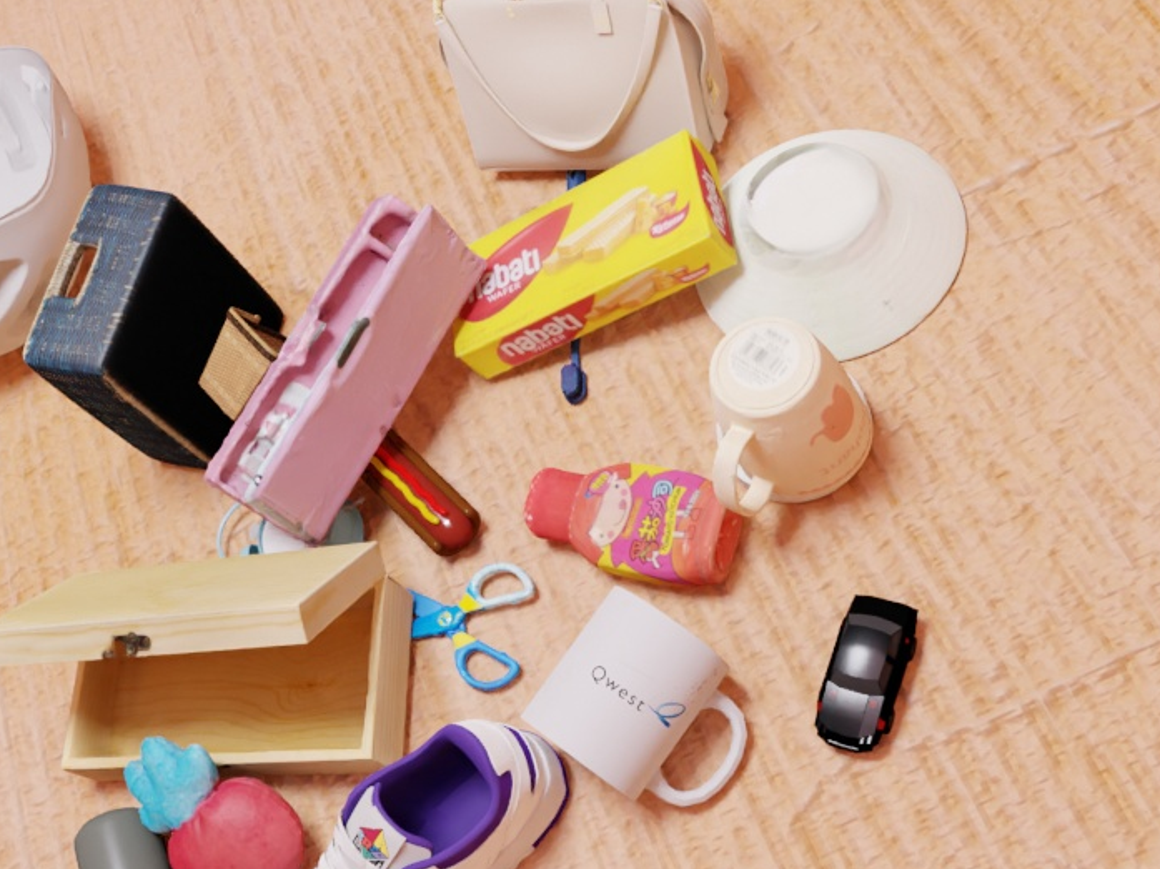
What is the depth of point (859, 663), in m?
0.857
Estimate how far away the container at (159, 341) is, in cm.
110.5
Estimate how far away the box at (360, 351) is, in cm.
101.3
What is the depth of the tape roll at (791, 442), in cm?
96.0
